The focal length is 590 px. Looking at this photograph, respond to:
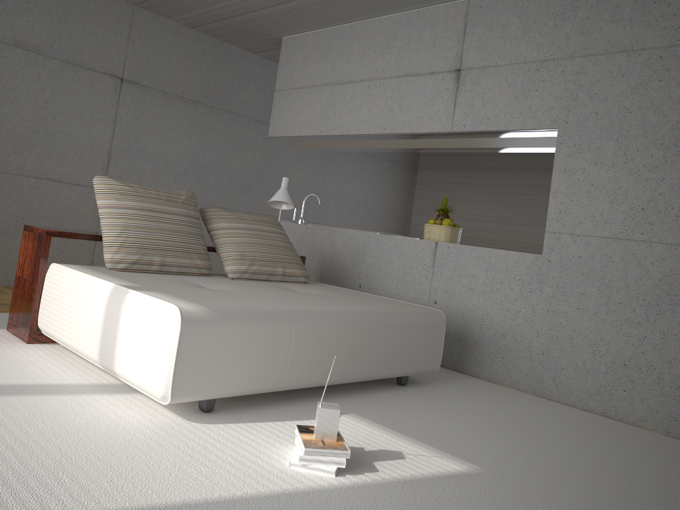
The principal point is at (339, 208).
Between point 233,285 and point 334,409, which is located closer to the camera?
point 334,409

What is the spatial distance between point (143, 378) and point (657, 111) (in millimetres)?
3569

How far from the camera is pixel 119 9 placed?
20.9ft

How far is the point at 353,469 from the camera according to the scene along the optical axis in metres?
2.39

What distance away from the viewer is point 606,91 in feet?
13.7

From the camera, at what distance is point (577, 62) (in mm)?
4361

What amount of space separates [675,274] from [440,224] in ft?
6.65

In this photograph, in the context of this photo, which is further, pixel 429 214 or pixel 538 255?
pixel 429 214

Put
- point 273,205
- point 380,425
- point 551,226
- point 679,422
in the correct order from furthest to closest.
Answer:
point 273,205, point 551,226, point 679,422, point 380,425

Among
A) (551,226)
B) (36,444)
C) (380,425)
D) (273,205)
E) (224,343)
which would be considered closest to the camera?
(36,444)

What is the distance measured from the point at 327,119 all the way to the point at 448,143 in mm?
1331

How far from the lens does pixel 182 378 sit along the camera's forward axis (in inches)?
103

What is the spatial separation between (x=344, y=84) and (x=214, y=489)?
4618 mm

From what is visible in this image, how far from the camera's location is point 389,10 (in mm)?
5609

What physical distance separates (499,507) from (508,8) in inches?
153

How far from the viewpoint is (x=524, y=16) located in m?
4.72

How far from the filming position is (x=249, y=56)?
761 cm

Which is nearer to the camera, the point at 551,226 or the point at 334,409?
the point at 334,409

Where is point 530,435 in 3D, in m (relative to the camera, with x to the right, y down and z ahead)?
(1.04, 1.25, 3.21)

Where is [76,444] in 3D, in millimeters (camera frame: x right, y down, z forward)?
(-1009, 907, 2250)

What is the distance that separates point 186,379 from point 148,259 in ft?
4.53

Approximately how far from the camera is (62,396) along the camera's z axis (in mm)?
2771

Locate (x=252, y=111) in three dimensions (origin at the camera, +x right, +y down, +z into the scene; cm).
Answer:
(-115, -126, 770)
